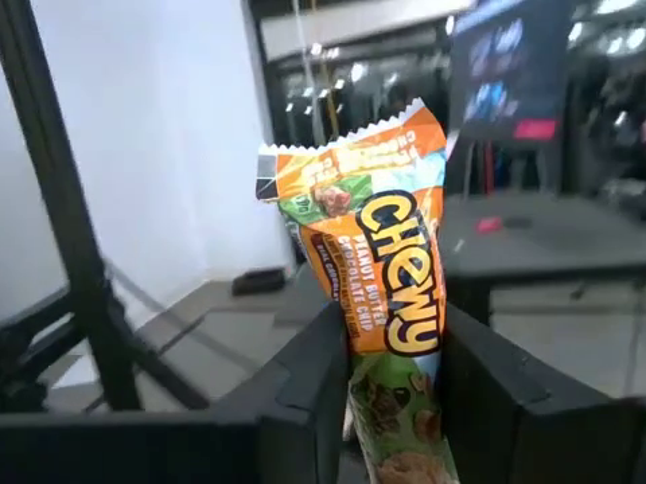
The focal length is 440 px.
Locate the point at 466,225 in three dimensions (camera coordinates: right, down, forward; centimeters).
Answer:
(35.0, -4.1, 104.9)

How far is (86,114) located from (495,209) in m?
2.667

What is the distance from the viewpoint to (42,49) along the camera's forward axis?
0.465 metres

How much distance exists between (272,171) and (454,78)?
1.233 meters

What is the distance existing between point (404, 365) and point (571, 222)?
1059 millimetres

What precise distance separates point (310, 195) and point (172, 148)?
3525 millimetres

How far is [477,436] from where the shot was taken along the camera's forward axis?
0.072m

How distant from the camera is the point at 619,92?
9.458ft

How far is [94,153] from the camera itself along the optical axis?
2.891 metres

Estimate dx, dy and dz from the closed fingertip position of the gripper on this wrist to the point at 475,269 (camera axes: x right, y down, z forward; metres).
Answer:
(0.267, 0.032, 0.688)

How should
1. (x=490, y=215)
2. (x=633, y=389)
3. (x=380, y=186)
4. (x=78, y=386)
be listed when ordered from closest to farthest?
1. (x=380, y=186)
2. (x=490, y=215)
3. (x=633, y=389)
4. (x=78, y=386)

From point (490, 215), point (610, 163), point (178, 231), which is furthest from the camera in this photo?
point (178, 231)

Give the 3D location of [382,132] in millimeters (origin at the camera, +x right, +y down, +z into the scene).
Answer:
(12, -22, 86)

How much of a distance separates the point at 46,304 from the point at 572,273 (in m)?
0.924

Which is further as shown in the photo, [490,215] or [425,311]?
[490,215]

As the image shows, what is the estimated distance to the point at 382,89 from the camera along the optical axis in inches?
142.31

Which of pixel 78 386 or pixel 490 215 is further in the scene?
pixel 78 386

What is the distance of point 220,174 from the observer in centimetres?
355.1

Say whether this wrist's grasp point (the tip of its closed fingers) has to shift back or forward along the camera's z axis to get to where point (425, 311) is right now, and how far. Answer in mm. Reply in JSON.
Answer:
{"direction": "back", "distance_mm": 24}

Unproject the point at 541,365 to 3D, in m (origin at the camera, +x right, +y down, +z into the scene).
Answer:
(0.035, 0.020, 0.068)

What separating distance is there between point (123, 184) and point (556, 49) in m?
2.941

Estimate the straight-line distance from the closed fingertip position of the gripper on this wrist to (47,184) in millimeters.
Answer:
502

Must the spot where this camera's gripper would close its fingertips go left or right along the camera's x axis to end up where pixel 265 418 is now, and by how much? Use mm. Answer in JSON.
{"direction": "left", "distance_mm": 21}

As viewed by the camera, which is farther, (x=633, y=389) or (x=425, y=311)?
(x=633, y=389)

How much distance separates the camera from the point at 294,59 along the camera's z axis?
3635 millimetres

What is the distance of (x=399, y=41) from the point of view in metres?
3.489

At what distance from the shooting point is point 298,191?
0.291ft
